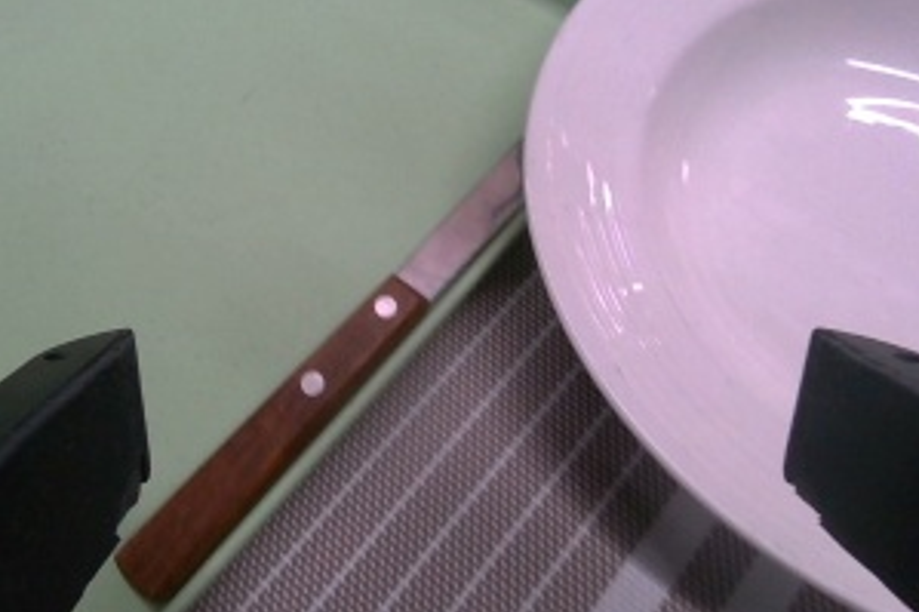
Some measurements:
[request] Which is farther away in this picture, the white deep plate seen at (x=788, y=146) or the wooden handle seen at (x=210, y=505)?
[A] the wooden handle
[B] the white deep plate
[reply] B
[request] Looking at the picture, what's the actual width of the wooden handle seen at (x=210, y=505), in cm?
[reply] 1.5 cm.
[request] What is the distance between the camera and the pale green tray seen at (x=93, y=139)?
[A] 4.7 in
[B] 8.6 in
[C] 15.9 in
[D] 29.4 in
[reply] B
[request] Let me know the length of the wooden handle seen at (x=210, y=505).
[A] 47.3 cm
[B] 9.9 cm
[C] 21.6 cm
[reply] B
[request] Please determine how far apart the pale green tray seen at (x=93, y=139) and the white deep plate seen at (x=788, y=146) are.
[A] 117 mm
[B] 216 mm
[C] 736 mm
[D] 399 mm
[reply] B
